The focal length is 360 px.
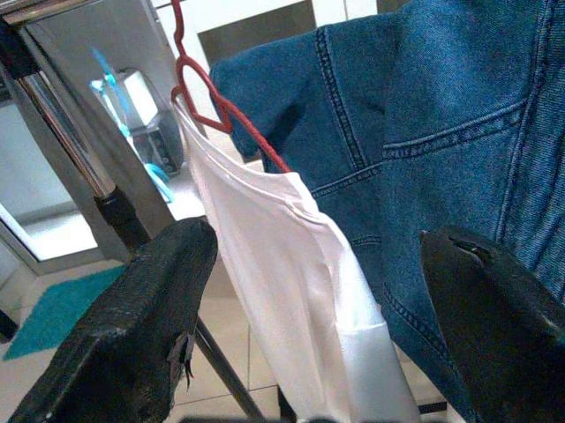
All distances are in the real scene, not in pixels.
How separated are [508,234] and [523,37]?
90 millimetres

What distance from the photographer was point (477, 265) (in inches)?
3.00

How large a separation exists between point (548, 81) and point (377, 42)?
12.3 centimetres

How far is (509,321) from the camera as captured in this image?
0.066 meters

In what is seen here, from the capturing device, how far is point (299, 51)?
289 mm

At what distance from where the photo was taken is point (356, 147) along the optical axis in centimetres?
29.8

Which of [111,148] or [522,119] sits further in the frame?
[111,148]

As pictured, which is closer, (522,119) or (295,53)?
(522,119)

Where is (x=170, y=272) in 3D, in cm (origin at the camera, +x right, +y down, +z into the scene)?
(-2.2, 1.2, 7.0)

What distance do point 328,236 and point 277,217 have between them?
0.164 feet

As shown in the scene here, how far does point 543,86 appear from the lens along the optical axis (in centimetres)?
15.6

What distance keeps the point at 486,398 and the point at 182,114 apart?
11.87 inches

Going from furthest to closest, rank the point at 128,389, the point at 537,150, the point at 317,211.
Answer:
the point at 317,211
the point at 537,150
the point at 128,389

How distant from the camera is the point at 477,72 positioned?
7.09 inches

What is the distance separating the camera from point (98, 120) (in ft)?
3.275

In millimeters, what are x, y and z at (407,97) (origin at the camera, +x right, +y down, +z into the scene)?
(72, -67, 211)

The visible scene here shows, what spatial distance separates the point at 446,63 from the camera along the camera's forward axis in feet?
0.621

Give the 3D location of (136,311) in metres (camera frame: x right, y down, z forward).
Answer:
(-0.025, 0.017, 0.061)

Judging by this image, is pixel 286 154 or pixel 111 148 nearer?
pixel 286 154

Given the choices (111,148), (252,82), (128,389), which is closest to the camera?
(128,389)

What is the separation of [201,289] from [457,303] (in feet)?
0.202

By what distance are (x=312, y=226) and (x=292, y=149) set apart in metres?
0.128

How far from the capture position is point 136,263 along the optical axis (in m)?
0.073
